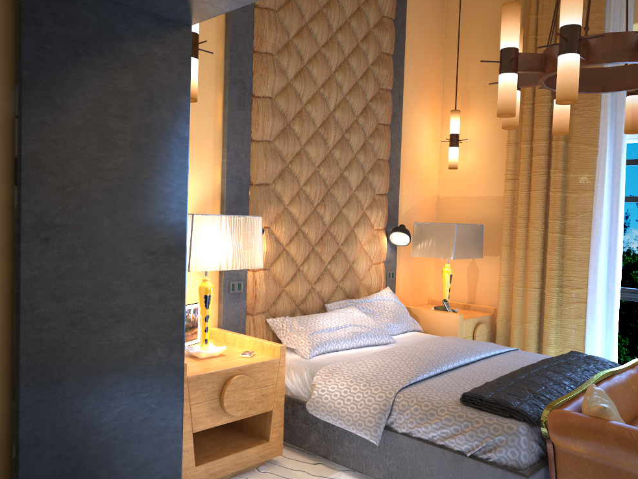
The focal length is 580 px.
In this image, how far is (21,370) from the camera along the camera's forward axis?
5.68 feet

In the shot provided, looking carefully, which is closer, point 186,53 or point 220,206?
point 186,53

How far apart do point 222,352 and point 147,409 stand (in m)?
1.29

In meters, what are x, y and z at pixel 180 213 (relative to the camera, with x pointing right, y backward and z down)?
(-0.51, -2.11, -0.10)

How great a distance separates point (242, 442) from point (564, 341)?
2838mm

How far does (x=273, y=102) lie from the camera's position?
395 centimetres

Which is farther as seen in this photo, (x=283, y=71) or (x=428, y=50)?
(x=428, y=50)

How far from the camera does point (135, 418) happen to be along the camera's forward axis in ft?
6.60

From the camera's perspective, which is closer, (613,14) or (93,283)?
(93,283)

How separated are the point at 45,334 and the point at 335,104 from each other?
3086 mm

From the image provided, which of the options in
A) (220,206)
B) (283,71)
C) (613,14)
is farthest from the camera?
(613,14)

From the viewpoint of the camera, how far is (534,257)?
4.73 metres

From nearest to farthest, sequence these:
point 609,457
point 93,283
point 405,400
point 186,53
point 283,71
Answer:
point 93,283, point 186,53, point 609,457, point 405,400, point 283,71

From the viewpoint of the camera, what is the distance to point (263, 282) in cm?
393

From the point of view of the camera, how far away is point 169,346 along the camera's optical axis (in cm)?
210

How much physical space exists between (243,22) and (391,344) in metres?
2.44

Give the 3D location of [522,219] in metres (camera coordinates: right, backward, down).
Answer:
(1.70, -4.81, -0.17)

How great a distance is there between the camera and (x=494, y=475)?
2.57 metres

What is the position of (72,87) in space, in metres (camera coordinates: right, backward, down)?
(-0.77, -1.81, -0.48)

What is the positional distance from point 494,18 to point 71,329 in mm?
4727

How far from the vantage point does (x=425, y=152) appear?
17.9 ft

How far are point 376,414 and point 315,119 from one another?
87.1 inches

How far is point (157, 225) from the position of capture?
6.70 ft
